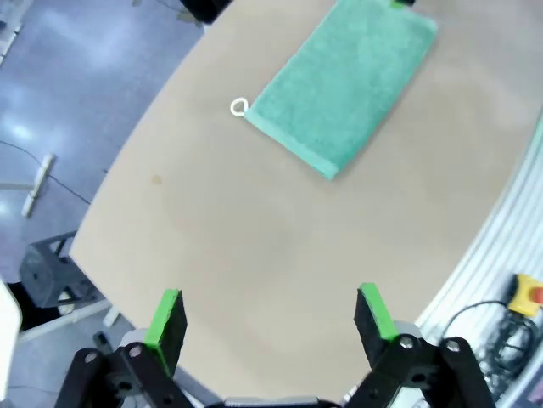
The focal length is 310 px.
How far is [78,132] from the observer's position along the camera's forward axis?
1577 millimetres

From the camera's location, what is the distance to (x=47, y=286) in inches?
45.17

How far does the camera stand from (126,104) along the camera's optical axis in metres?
1.513

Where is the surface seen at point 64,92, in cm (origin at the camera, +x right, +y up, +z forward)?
(-137.3, 77.7, 161.0)

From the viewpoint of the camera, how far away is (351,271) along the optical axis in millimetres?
461

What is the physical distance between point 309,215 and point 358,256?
99 millimetres

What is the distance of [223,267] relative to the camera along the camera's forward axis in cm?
49.5

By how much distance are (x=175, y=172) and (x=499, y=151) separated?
561mm

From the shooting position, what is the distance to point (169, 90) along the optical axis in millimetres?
513

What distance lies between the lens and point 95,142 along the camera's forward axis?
1.550 meters

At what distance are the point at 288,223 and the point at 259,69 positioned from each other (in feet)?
0.862

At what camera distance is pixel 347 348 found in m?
0.460

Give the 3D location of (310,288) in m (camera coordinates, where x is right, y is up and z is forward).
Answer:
(0.062, -0.124, 0.471)

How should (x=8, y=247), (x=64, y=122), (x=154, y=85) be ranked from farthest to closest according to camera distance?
(x=8, y=247) > (x=64, y=122) > (x=154, y=85)

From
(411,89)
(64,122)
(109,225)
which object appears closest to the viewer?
(411,89)

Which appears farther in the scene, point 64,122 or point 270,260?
point 64,122

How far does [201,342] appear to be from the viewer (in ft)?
1.645

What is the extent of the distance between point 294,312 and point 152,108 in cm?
43.7

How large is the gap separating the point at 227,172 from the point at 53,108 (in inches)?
74.69

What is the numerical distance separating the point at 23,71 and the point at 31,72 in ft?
0.511

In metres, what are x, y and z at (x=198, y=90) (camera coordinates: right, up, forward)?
(-0.128, 0.208, 0.502)

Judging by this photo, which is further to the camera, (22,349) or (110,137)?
(22,349)

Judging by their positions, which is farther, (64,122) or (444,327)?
(64,122)
